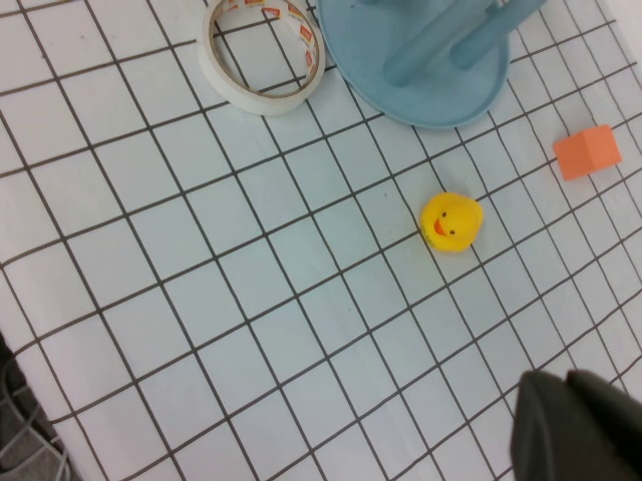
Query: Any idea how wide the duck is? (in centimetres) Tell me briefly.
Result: In reality, the duck is 5 cm wide.
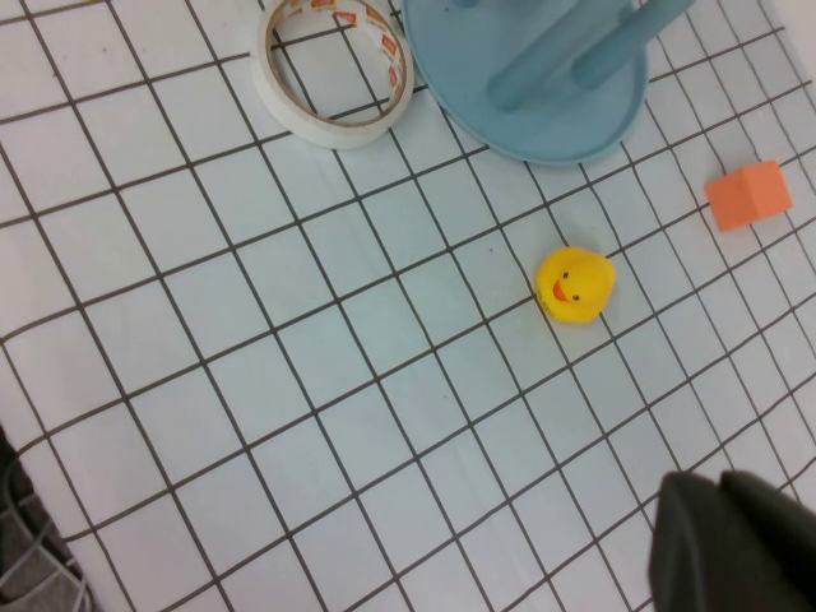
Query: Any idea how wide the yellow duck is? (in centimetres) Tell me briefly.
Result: In reality, the yellow duck is 5 cm wide.
